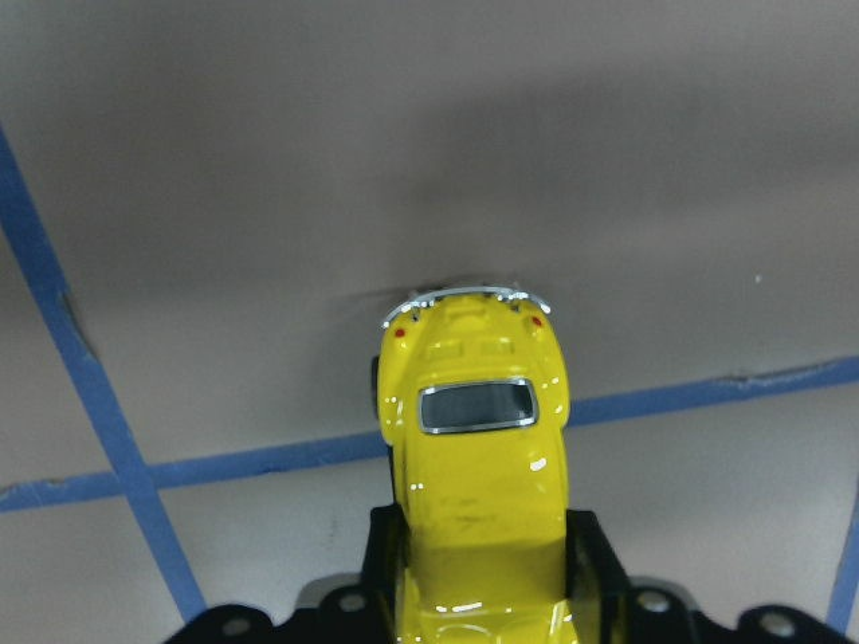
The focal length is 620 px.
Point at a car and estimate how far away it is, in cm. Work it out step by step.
Pixel: (473, 389)
Edge pixels: (390, 467), (565, 463)
Size in pixels = sqrt((565 - 390)**2 + (467 - 463)**2) = 175 px
Real size ~ 4.0 cm
Depth = focal length * real size / size in pixels = 620 * 4.0 / 175 = 14.2 cm
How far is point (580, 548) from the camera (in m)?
0.131
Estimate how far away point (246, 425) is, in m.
0.188
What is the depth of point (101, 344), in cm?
17.3
